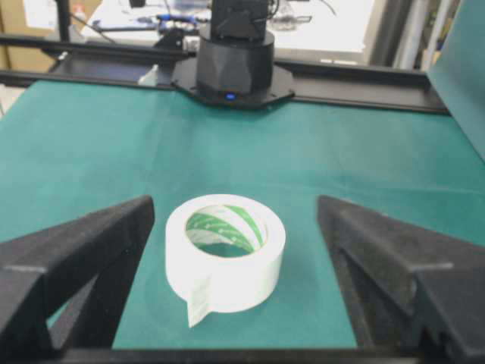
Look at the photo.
Q: open gripper how much for the duct tape @ (214, 283)? A rough figure will do.
A: 11 cm
Q: The duct tape @ (214, 283) and the green cloth @ (85, 148): which one is nearer to the camera?
A: the duct tape
